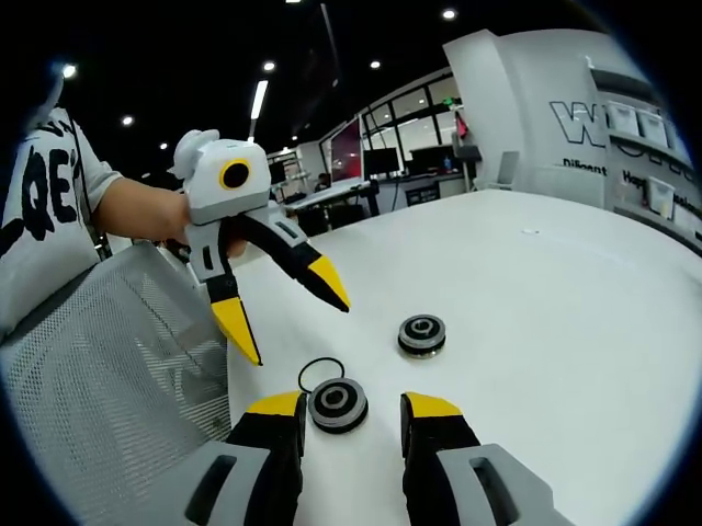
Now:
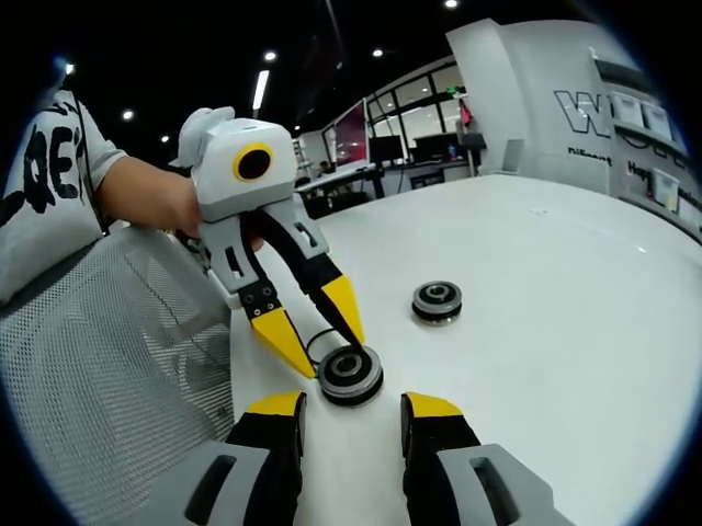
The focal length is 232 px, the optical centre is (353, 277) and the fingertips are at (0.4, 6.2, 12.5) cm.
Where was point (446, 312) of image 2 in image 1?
[431, 347]
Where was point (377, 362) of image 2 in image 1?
[362, 394]
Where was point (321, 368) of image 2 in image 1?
[312, 399]
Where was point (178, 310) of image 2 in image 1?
[172, 323]
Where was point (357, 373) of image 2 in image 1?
[343, 405]
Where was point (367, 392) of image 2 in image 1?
[353, 422]
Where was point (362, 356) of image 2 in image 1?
[348, 389]
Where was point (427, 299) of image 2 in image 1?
[412, 334]
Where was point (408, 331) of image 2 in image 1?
[393, 363]
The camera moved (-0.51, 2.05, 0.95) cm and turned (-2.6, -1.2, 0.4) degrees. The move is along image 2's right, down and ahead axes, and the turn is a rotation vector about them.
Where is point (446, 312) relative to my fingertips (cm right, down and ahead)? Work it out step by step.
Match in image 1: (431, 347)
Lens distortion: too large to triangulate
Depth: about 16.7 cm
Right of the camera: about 7.2 cm
Down from the camera: about 2.7 cm
From the fingertips = (right, down, depth) - fingertips = (7.2, 2.7, 16.7) - (0.4, 6.2, 12.5) = (6.8, -3.5, 4.2) cm
Would closing now pinch that exact spot? no
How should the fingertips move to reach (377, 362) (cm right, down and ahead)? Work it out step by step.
Match in image 1: (362, 394)
Lens distortion: too large to triangulate
Depth: about 13.9 cm
Right of the camera: about 1.5 cm
Down from the camera: about 5.3 cm
From the fingertips = (right, down, depth) - fingertips = (1.5, 5.3, 13.9) - (0.4, 6.2, 12.5) = (1.1, -0.9, 1.4) cm
Would closing now pinch that exact spot? maybe
